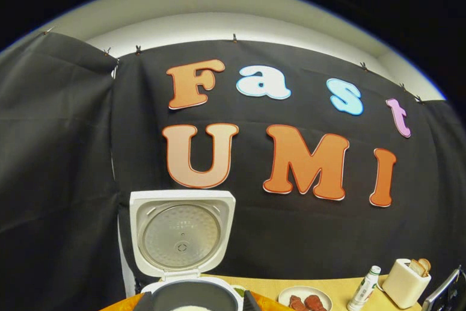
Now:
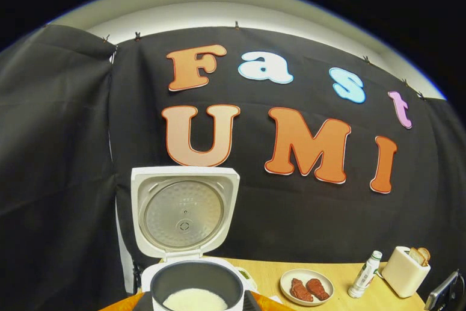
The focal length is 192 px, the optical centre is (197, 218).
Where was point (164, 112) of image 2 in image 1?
[165, 131]
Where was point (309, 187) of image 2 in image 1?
[307, 205]
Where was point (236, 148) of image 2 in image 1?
[234, 167]
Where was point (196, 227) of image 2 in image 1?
[194, 249]
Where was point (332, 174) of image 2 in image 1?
[330, 190]
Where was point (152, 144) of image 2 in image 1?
[153, 163]
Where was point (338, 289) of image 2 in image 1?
[337, 304]
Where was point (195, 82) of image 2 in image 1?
[194, 100]
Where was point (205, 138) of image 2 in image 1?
[204, 158]
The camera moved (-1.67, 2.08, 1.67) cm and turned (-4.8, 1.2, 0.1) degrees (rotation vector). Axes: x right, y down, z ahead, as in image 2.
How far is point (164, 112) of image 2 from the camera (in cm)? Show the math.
Same point in image 1: (165, 131)
Lens distortion: too large to triangulate
Depth by eye ≈ 71.9 cm
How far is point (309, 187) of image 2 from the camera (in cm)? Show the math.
Same point in image 1: (307, 205)
Lens distortion: too large to triangulate
Depth by eye ≈ 64.8 cm
